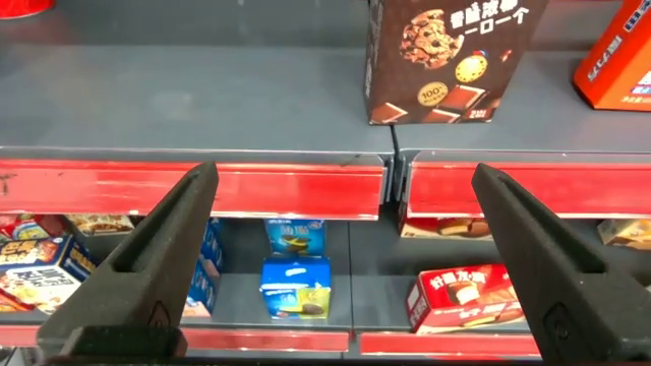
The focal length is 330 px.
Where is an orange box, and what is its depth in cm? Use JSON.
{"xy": [613, 72], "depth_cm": 22.9}
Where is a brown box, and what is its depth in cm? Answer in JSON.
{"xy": [446, 49], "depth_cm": 19.3}
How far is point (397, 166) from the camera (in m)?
0.23
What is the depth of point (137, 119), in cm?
24.9
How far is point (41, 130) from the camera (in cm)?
24.1
